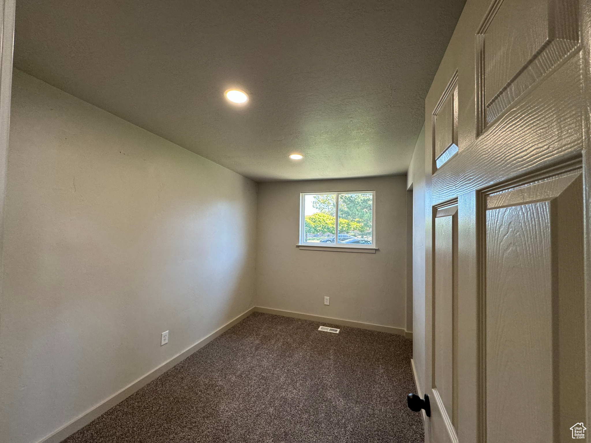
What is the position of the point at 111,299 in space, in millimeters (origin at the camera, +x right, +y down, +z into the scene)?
(-1368, 582, 1638)

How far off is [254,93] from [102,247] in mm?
1505

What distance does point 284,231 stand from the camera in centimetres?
360

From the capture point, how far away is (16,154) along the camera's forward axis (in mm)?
1179

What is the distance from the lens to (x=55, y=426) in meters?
1.35

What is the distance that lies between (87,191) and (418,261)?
8.67 feet

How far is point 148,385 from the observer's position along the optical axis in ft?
6.19

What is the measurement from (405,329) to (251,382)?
2.08 metres

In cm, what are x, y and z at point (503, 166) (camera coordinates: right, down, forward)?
(34, -9, 36)

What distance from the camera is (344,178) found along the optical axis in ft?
10.8

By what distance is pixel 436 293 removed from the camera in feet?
2.20

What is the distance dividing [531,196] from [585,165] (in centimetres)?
9

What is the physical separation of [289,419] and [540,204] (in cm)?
202

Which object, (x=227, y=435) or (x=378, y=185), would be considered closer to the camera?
(x=227, y=435)

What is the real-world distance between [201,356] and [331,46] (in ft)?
9.34

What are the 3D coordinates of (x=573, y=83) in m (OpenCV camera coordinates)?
(0.31, -0.15, 0.24)

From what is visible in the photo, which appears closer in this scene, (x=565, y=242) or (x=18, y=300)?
(x=565, y=242)

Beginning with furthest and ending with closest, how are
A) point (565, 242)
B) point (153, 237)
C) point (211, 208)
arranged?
point (211, 208) > point (153, 237) > point (565, 242)

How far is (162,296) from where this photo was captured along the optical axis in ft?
6.75

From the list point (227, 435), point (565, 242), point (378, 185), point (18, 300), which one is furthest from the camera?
point (378, 185)

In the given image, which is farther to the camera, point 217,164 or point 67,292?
point 217,164

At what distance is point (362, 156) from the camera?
2.29 m

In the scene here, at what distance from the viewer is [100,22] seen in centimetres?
85
